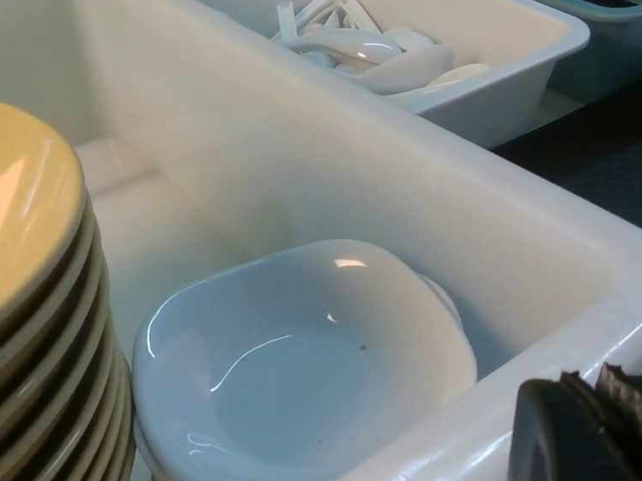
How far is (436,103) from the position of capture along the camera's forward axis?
456mm

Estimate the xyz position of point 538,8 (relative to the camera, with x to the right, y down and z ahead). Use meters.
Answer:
(0.150, -0.160, 0.539)

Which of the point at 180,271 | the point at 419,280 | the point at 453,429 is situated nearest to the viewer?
the point at 453,429

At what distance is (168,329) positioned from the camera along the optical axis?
1.014 feet

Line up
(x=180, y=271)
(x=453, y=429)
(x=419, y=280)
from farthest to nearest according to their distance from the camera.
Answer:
(x=180, y=271)
(x=419, y=280)
(x=453, y=429)

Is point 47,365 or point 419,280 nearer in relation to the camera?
point 47,365

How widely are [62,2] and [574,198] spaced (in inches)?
16.68

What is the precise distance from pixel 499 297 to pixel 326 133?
11.6 centimetres

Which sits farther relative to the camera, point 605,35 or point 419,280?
point 605,35

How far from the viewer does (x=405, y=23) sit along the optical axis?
648mm

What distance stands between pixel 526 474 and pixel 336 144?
270mm

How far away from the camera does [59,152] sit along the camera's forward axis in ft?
0.879

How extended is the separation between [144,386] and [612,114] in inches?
17.67

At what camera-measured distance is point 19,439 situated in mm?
207

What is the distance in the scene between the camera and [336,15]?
0.684m

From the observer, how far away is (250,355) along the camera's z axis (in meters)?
0.320

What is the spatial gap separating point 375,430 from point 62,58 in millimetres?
415

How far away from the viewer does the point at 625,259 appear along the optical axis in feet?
0.845

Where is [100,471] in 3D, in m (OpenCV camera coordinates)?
(-0.072, 0.076, 0.249)

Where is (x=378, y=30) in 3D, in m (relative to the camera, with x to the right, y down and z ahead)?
(0.050, -0.183, 0.670)

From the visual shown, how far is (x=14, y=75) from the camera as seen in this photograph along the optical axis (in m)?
0.560

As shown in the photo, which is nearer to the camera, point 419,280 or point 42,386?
point 42,386

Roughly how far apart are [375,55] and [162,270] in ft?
0.795
